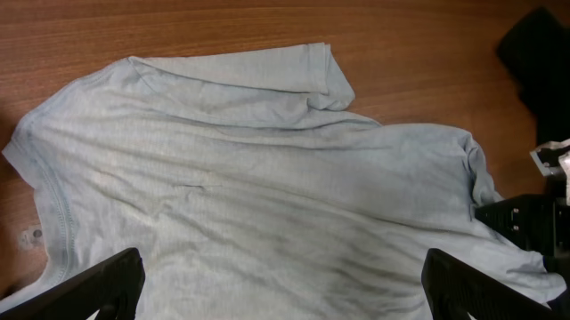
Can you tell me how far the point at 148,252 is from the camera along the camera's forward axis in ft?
0.91

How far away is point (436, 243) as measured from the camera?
396 mm

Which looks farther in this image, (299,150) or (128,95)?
(299,150)

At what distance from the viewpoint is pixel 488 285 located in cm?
6.8

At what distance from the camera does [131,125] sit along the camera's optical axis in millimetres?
287

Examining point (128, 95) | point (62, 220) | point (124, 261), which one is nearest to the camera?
point (124, 261)

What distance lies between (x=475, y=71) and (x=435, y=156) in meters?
0.18

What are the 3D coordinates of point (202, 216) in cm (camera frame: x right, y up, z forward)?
(-8.5, -5.7, 29.8)

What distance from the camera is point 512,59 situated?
0.49m

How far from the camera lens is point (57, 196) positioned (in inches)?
10.18

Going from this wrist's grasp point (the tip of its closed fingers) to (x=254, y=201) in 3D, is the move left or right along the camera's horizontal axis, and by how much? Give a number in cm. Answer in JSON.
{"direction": "left", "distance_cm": 3.3}

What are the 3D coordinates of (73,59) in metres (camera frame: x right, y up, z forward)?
(-0.206, 0.099, 0.278)

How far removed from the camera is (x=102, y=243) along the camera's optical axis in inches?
10.45

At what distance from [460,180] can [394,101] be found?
0.517 ft

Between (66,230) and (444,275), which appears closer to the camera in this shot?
(444,275)

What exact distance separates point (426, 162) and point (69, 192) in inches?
16.71

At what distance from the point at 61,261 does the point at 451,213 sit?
1.526 ft

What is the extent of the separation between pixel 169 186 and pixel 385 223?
0.867 feet

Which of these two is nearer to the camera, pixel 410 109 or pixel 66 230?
pixel 66 230

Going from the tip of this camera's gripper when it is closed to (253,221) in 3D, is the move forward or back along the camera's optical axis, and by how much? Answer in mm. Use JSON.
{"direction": "forward", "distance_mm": 220}

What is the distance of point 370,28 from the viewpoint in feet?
1.34

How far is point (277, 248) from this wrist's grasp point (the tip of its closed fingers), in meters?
0.23

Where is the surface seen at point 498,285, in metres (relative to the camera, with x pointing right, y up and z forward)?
(0.050, -0.030, 0.068)

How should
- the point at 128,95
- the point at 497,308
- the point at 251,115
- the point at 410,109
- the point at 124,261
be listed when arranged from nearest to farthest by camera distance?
1. the point at 497,308
2. the point at 124,261
3. the point at 128,95
4. the point at 251,115
5. the point at 410,109

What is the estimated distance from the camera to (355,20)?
40.1cm

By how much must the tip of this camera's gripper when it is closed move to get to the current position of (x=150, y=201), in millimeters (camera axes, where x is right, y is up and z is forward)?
(-132, -6, 188)
